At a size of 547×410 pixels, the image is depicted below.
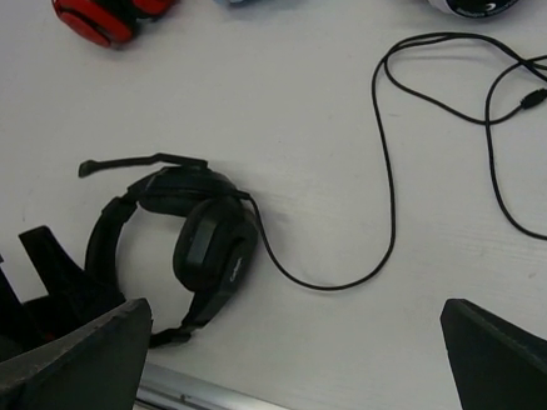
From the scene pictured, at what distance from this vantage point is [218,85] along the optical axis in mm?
541

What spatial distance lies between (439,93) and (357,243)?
0.152 metres

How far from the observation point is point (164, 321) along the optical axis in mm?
489

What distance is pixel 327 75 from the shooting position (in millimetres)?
485

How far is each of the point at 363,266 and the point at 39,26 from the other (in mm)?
578

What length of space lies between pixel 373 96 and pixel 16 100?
0.497m

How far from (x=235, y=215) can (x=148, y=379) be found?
192mm

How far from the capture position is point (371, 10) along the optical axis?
483 mm

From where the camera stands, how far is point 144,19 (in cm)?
59.5

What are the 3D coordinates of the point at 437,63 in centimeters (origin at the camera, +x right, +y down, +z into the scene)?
(14.8, -12.8, 43.9)

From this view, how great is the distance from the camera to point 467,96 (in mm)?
418

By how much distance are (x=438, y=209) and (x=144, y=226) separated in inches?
11.98

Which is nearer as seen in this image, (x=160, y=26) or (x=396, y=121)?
(x=396, y=121)

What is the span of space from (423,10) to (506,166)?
17.3 cm

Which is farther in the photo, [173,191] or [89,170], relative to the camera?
[89,170]

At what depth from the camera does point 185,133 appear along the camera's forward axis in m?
0.543

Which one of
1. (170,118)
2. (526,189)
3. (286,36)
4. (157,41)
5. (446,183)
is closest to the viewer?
(526,189)

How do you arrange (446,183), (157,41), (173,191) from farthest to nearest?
(157,41)
(173,191)
(446,183)

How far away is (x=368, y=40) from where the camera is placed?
0.476m

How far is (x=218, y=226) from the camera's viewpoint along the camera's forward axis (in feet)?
1.362

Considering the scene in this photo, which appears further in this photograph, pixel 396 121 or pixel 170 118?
pixel 170 118

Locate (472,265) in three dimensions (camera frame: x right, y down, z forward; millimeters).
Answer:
(158, 48, 380)

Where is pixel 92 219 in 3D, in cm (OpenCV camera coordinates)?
(-20.5, 1.7, 56.8)
